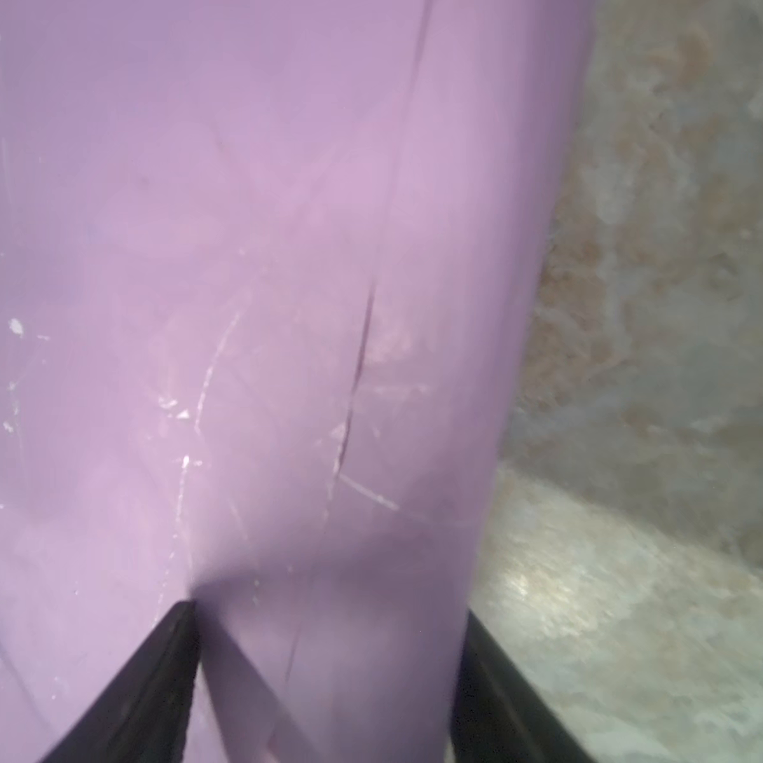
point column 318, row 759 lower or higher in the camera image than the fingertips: lower
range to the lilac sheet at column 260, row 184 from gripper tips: 3.3 in
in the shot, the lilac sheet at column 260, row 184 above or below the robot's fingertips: above
